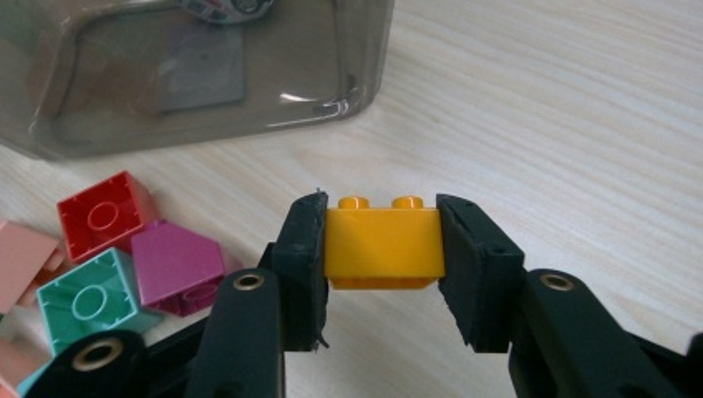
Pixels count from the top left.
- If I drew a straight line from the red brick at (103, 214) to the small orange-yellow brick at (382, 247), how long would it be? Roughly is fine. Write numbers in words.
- fourteen centimetres
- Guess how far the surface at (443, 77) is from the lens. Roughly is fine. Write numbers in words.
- twenty-one centimetres
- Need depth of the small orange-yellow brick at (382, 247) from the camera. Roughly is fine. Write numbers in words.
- nine centimetres
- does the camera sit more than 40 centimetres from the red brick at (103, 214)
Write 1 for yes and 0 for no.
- 0
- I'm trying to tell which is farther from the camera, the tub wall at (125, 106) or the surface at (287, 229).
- the tub wall at (125, 106)
